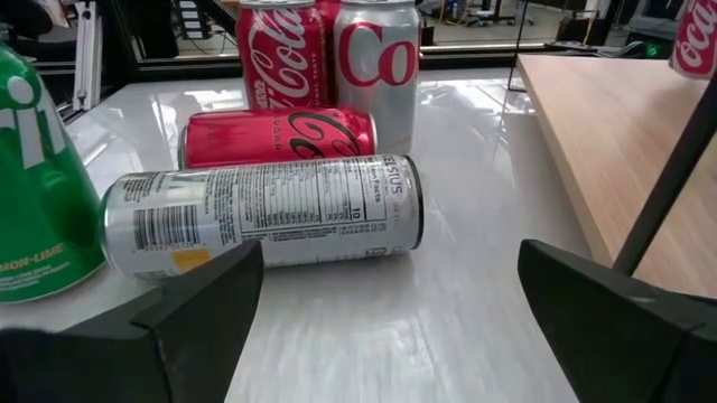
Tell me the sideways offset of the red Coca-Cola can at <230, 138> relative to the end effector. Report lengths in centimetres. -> left: 8.7 cm
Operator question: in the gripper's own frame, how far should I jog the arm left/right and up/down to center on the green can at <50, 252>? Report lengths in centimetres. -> left: 16.0 cm, down: 2.9 cm
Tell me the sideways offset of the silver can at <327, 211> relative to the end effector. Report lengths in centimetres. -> left: 2.4 cm
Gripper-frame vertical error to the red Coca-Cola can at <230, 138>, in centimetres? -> up: 1.4 cm
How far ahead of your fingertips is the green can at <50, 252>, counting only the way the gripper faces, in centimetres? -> 6.1 cm
